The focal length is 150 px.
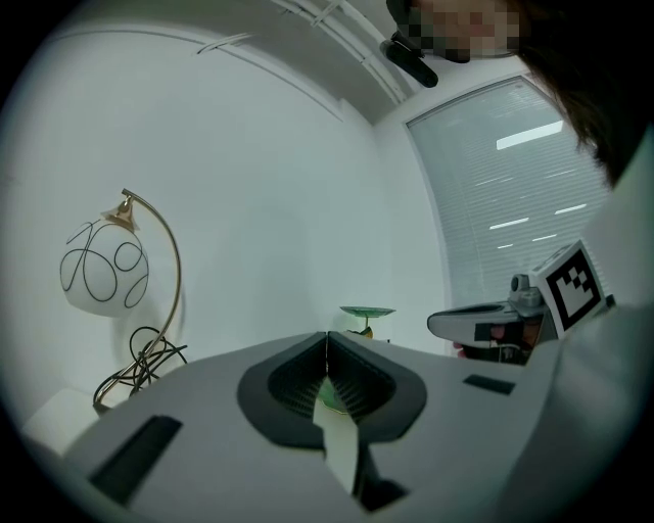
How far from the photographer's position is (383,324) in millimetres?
729

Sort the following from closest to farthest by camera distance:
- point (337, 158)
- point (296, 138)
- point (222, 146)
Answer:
point (222, 146) < point (296, 138) < point (337, 158)

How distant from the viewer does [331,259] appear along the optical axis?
1.816 ft

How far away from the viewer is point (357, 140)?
898 mm

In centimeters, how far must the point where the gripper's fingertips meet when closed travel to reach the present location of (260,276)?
32.2

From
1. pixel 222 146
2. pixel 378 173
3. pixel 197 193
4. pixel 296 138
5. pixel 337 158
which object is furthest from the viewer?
pixel 378 173

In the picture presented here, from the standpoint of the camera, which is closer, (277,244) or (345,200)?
(277,244)

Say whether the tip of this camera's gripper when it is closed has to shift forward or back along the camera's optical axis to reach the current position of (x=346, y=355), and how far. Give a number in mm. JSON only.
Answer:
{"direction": "back", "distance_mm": 35}

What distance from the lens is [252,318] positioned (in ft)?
1.132

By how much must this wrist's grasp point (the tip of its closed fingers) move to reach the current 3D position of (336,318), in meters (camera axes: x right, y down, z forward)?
(0.026, 0.157, 0.417)

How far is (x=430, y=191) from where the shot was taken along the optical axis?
77.4cm

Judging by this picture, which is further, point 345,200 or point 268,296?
point 345,200

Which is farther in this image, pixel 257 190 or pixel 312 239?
pixel 312 239

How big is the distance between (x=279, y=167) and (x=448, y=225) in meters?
0.845

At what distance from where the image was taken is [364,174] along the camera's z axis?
846 millimetres

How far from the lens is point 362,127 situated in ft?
3.384

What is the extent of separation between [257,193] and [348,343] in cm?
45.3

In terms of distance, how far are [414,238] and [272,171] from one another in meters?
0.776

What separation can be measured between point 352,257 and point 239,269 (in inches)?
16.86

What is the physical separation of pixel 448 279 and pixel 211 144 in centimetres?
106.0

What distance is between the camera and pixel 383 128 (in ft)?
3.630

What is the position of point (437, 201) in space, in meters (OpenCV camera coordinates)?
(0.635, -0.330, 0.744)

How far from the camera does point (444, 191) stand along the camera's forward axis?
722 millimetres

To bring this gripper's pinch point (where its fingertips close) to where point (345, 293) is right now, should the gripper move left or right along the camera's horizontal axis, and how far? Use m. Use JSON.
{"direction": "right", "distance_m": 0.064}

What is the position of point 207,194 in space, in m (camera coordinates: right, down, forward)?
(-0.294, -0.160, 0.310)

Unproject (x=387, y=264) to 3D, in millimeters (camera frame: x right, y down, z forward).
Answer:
(344, 28, 839)

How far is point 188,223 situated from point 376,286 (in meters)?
0.748
